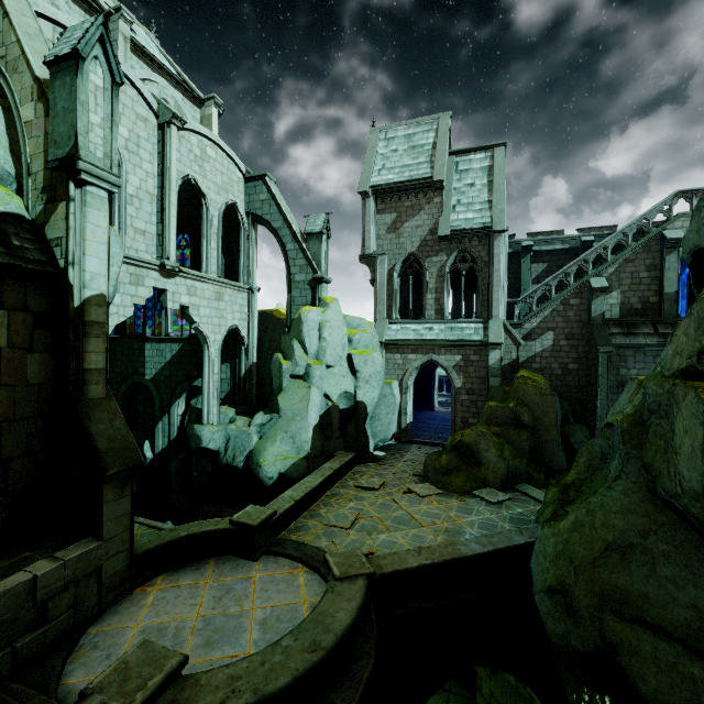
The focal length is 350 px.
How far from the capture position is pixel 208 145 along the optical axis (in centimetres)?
1756

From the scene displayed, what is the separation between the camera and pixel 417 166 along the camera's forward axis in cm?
2231

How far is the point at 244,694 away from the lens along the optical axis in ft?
16.3

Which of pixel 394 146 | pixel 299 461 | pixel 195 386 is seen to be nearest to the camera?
pixel 299 461

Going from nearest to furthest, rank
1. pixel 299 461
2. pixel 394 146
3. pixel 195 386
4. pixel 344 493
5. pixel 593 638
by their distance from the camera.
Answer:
pixel 593 638 → pixel 344 493 → pixel 299 461 → pixel 195 386 → pixel 394 146

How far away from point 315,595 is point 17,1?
16.6m

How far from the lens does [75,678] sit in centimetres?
608

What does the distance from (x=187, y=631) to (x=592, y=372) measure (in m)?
20.6

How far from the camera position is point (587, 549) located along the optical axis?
683cm

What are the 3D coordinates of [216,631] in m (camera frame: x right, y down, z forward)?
(-2.75, 5.66, 7.11)

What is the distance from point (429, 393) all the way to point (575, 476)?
75.6 feet

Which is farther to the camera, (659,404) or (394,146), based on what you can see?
(394,146)

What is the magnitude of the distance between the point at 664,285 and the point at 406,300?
52.3 ft

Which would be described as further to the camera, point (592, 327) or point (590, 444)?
point (592, 327)

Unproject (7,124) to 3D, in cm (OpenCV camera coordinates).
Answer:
(-873, -575, 891)

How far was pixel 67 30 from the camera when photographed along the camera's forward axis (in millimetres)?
8133

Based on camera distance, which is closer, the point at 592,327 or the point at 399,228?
the point at 592,327

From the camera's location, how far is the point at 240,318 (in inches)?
774

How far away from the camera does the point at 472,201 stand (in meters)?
21.6

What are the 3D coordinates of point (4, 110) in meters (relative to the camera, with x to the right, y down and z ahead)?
(-8.83, -6.14, 8.95)

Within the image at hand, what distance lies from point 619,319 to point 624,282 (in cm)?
212

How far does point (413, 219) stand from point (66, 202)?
18.4m

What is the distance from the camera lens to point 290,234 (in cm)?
1914
